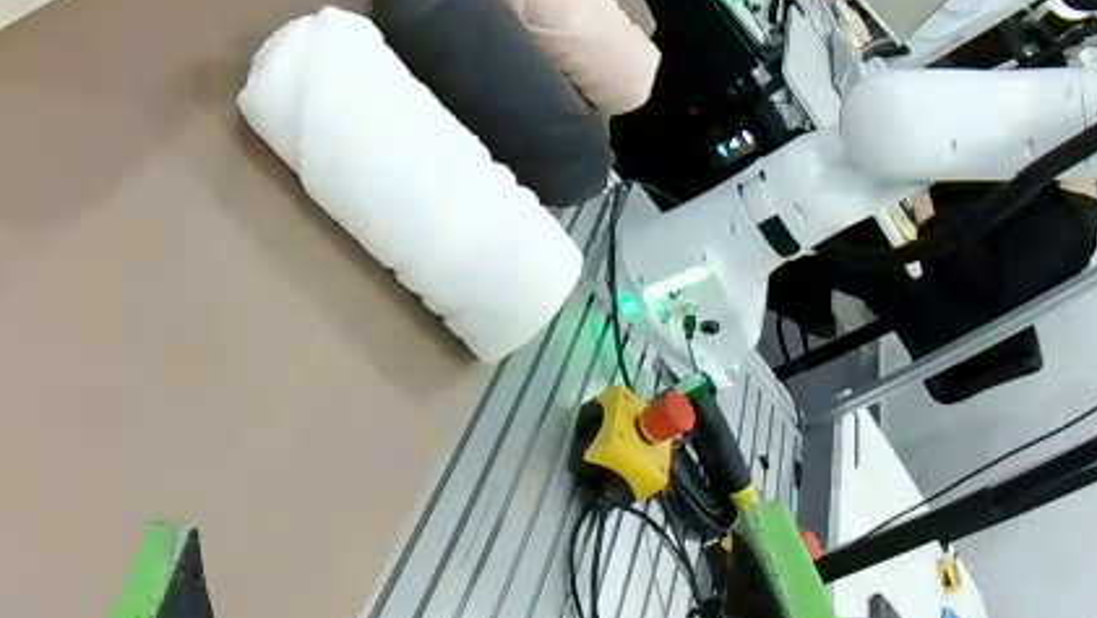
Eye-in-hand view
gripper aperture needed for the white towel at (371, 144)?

I'd put it at 0.082 meters.

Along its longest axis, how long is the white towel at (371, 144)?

Around 0.208 meters long.

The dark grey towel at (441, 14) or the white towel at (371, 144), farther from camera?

The farther one is the dark grey towel.

